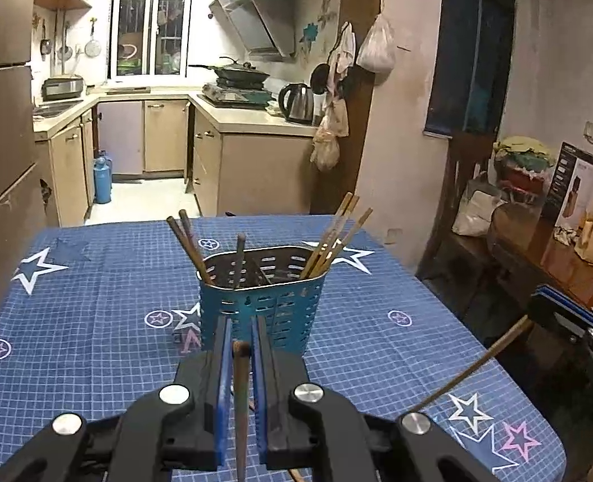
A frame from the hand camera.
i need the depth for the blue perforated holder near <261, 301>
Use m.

0.4 m

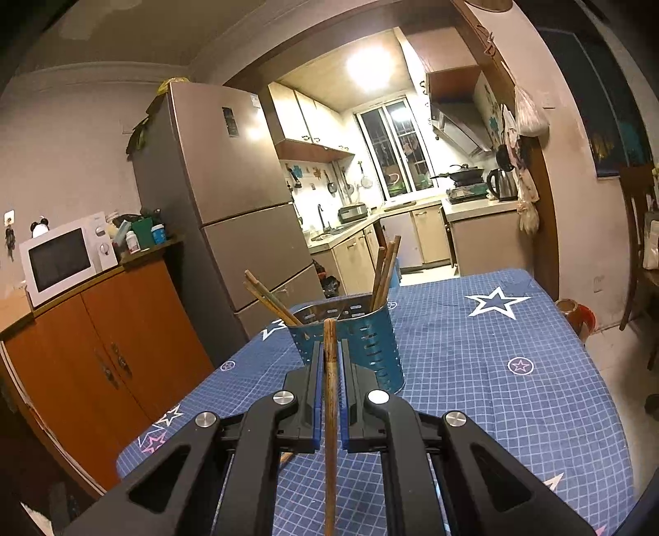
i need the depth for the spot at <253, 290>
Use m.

0.4 m

